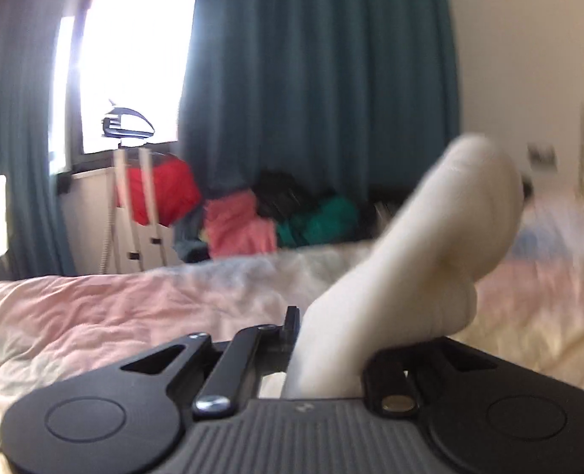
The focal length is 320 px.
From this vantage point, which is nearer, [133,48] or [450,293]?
[450,293]

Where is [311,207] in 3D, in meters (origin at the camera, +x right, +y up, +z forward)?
(0.078, 0.118, 1.281)

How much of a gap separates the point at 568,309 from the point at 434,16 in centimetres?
194.0

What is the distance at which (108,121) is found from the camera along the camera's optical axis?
2.880 ft

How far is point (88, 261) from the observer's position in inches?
61.04

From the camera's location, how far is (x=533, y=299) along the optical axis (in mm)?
403

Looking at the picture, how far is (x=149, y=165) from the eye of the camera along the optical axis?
1.174 m

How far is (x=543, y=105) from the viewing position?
104.0cm

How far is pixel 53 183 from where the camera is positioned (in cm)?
135.6

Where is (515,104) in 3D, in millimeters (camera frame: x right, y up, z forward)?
(1141, 689, 1220)

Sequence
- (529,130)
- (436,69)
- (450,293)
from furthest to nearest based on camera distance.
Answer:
1. (436,69)
2. (529,130)
3. (450,293)

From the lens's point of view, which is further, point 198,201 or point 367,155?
point 367,155

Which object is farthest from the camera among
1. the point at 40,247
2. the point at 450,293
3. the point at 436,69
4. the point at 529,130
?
the point at 436,69

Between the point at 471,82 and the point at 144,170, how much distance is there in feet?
5.974

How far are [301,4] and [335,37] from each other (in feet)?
0.880

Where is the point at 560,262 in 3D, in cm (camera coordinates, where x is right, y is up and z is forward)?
(58.0, -5.5, 50.1)

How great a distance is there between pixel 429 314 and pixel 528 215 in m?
0.939

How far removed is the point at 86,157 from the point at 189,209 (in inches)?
34.16

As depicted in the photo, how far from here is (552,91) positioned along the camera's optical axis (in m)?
0.957

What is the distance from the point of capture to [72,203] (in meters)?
1.467

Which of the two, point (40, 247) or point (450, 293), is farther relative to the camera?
point (40, 247)

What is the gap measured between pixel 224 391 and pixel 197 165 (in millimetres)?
1512

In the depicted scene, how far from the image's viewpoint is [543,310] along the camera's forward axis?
37.4 cm
